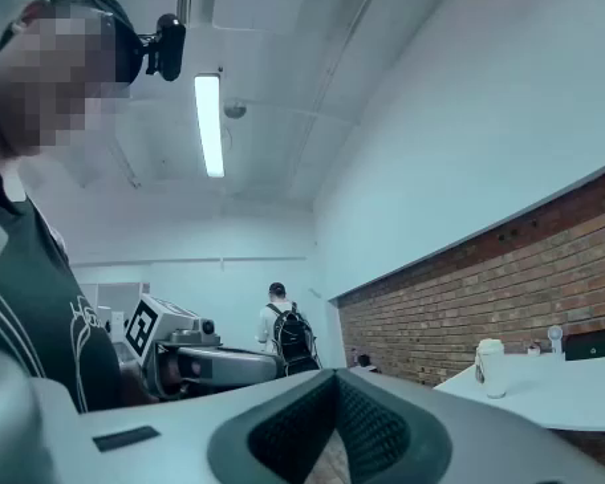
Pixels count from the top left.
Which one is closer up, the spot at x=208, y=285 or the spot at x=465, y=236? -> spot at x=465, y=236
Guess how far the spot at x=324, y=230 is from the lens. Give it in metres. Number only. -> 2.80
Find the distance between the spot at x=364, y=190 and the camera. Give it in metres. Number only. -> 1.82
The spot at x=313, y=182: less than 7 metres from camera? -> Yes
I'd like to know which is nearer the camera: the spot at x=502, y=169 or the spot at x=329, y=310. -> spot at x=502, y=169
